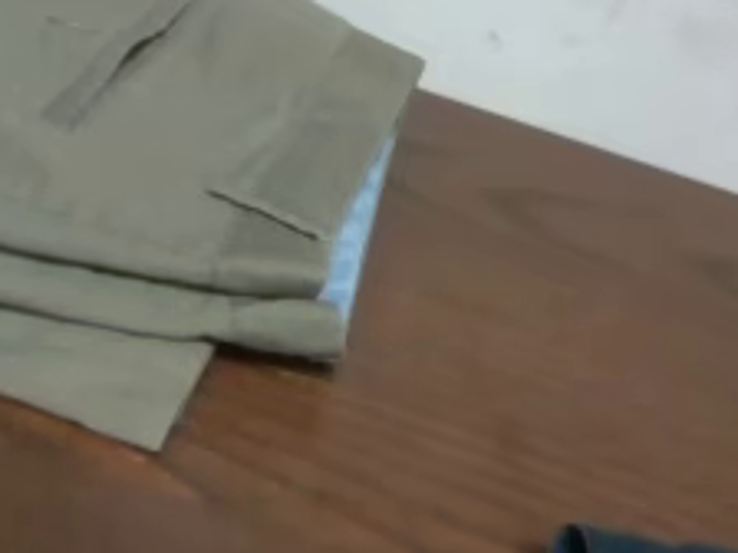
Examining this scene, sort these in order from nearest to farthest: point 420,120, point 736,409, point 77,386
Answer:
point 77,386, point 736,409, point 420,120

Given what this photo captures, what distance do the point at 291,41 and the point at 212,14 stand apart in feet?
0.118

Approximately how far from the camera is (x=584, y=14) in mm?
567

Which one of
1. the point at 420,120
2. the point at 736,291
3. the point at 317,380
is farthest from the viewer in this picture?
the point at 420,120

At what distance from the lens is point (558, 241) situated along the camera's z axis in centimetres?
50.9

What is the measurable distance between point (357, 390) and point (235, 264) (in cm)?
6.2

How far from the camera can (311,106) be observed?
45.1 centimetres

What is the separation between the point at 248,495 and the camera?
32.7 cm

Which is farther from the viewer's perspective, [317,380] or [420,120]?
[420,120]

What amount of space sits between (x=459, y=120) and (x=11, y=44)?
253mm

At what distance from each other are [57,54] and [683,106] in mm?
340

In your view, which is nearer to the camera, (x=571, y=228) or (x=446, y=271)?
(x=446, y=271)

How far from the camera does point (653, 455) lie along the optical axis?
39.8cm

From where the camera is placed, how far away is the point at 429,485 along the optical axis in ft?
1.154

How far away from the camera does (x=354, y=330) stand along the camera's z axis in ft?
1.340

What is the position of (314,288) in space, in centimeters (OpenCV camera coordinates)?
(-1.8, 0.4, 37.0)

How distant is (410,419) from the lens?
1.229ft

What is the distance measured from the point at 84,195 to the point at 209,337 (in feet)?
0.228

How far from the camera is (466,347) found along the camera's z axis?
419mm

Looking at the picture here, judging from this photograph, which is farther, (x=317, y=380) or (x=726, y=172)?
(x=726, y=172)

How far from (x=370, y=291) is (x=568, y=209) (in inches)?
6.03

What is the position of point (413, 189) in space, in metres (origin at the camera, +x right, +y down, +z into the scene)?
(0.022, -0.042, 0.510)

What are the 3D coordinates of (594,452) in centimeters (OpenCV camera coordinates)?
(8.3, 6.4, 39.0)
